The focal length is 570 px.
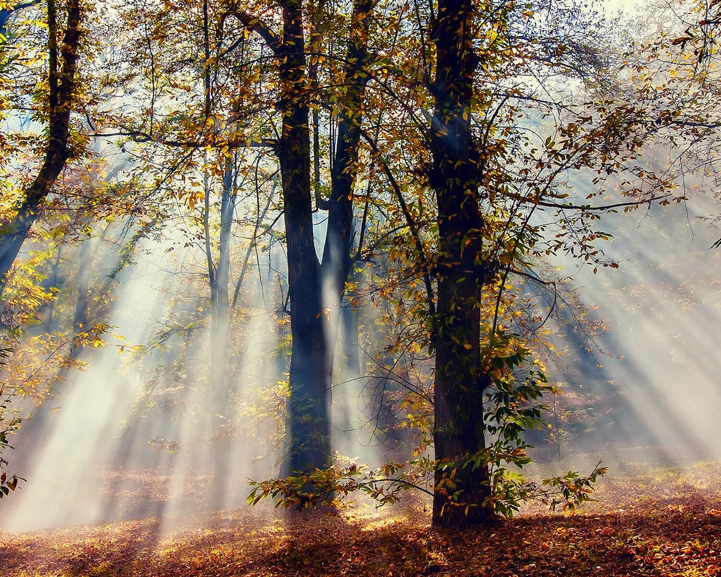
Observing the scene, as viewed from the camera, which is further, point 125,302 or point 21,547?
point 125,302

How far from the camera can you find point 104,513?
18.0 meters

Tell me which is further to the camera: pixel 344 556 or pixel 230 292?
pixel 230 292

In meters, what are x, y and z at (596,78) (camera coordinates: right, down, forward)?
(3.53, -3.14, 8.55)

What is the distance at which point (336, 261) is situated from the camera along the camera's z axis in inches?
408

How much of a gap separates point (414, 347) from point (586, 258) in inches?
86.2

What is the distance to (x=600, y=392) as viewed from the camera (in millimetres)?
26031

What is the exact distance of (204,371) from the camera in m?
26.5

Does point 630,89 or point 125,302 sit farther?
point 125,302

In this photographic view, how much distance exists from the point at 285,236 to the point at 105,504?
45.4ft

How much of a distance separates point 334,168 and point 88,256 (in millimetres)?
23420

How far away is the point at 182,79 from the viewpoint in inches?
400

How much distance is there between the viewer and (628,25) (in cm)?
1110

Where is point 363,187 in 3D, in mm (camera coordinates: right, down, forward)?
(54, -1758, 9977)

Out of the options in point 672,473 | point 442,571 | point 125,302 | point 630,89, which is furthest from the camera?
point 125,302

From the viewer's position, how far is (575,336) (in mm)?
23797

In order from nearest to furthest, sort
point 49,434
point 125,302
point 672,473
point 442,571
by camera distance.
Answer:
1. point 442,571
2. point 672,473
3. point 49,434
4. point 125,302

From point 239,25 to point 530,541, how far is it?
7.39 meters

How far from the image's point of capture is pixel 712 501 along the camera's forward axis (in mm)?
6742

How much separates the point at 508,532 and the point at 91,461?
2556 cm

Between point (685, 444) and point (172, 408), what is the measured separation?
23.9 m

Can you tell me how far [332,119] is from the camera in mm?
9047

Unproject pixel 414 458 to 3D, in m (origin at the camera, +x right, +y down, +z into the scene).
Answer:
(1.77, 5.60, 18.81)
